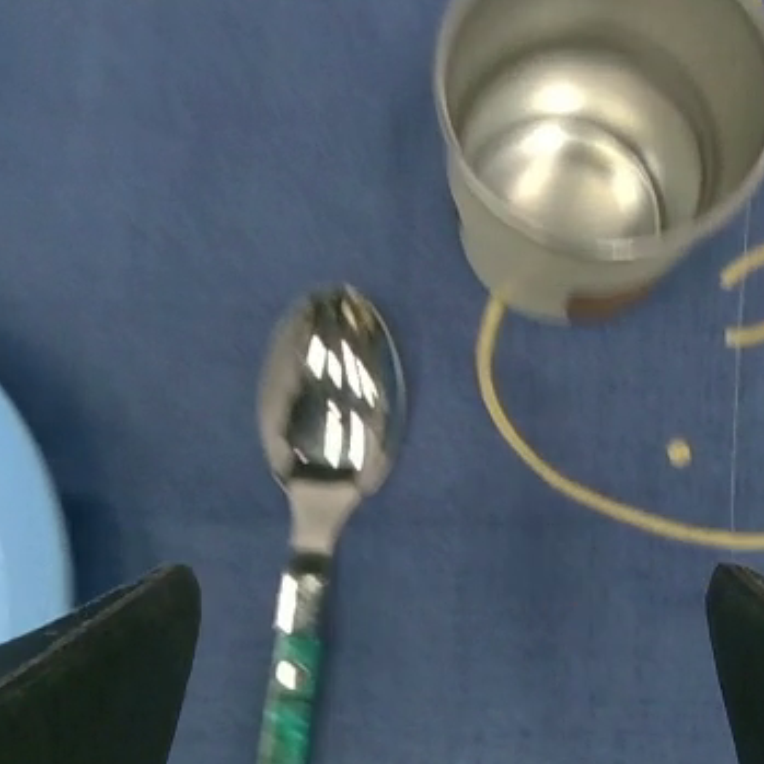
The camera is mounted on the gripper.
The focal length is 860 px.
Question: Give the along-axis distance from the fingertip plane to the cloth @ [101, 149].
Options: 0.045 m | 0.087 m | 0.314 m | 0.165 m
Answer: 0.165 m

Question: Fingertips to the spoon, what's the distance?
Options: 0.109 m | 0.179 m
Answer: 0.109 m

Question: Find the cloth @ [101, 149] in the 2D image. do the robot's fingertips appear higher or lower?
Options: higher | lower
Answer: lower

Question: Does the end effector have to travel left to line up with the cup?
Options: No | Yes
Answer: No

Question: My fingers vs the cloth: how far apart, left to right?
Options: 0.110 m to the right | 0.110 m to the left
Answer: 0.110 m to the left

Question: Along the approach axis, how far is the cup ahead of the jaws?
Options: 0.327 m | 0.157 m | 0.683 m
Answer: 0.157 m

